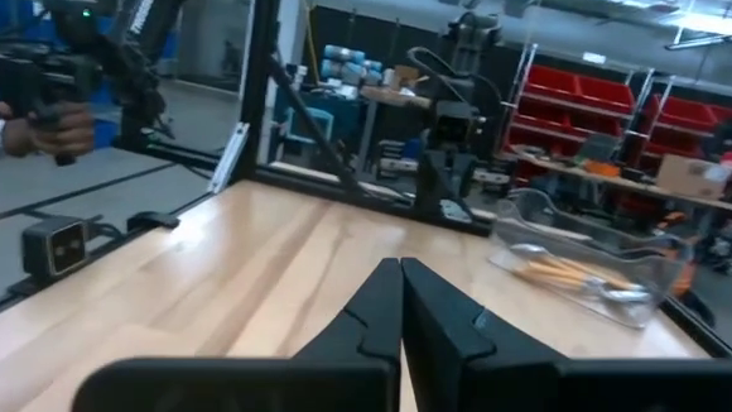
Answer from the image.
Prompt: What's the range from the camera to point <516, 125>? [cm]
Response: 366.8 cm

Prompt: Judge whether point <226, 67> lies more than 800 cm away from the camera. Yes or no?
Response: no

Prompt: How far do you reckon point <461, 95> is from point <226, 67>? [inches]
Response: 158.1 in

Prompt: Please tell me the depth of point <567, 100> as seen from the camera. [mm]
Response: 3545 mm

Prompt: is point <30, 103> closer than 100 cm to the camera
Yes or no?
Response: yes

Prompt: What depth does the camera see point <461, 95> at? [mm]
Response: 559 mm

